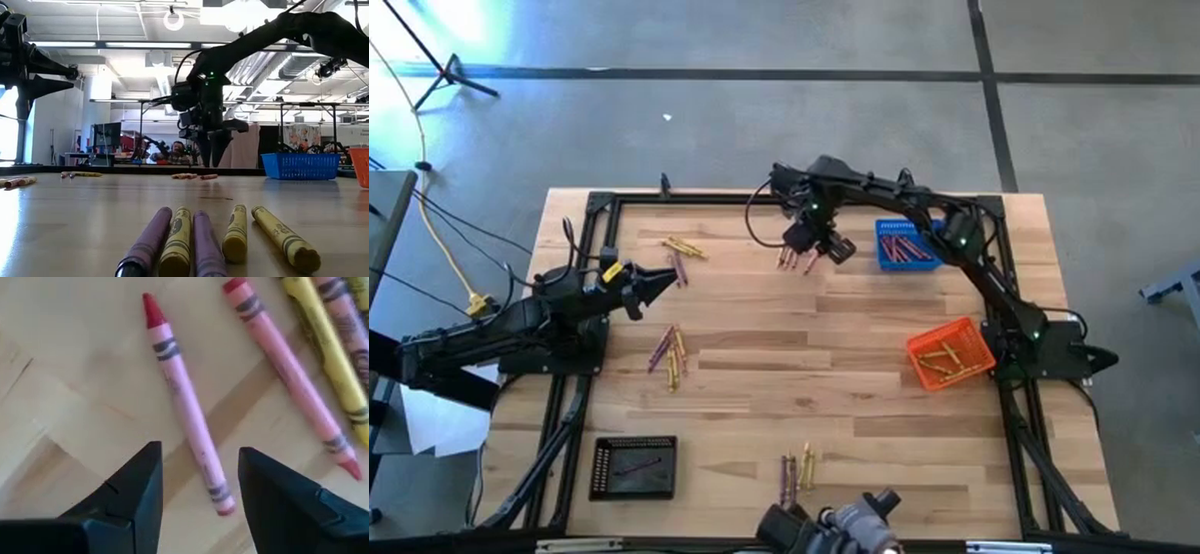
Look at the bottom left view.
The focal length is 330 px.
Projected onto the approach axis, the distance from the fingertips to the red crayon seen at (186,417) comes to 2.4 cm.
Laterally, the red crayon seen at (186,417) lies away from the gripper tips by 0.7 cm left.
